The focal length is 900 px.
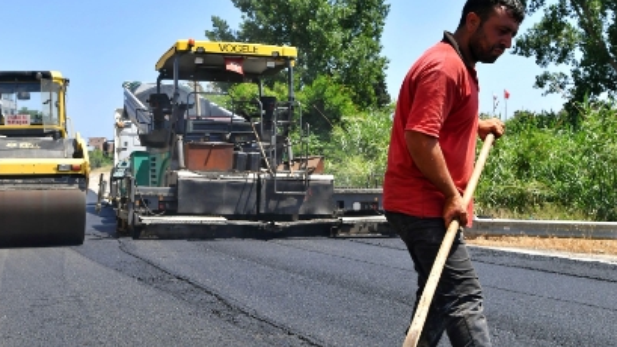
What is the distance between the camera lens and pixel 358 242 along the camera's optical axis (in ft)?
43.0

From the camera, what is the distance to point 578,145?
16.4 m

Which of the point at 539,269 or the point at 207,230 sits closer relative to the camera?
the point at 539,269

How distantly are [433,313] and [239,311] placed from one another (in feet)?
10.1

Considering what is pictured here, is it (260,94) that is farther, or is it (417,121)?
(260,94)

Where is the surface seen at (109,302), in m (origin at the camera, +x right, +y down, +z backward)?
(-1.64, 1.06, -7.35)

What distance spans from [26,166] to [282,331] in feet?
23.7

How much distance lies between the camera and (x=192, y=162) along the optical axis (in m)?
13.1

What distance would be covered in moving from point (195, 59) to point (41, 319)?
7284mm

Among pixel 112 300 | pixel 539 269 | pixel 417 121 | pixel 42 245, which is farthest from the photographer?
pixel 42 245

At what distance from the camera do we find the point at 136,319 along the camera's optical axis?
21.6ft

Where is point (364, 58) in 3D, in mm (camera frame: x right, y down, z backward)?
(2246, -4670, -36936)

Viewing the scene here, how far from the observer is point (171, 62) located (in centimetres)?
1345

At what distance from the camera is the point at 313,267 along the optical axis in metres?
9.81

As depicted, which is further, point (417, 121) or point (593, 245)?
point (593, 245)

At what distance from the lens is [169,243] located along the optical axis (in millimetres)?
12518

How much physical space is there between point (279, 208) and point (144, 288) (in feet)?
16.9

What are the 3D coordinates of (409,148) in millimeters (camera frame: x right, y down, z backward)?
(420, -103, -3810)

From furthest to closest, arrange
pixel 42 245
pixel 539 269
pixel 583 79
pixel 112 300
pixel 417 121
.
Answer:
pixel 583 79
pixel 42 245
pixel 539 269
pixel 112 300
pixel 417 121

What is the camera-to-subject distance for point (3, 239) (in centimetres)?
1217

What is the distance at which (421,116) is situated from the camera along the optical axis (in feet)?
12.4

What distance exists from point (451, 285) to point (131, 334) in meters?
2.84

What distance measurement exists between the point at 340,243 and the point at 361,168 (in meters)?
6.66
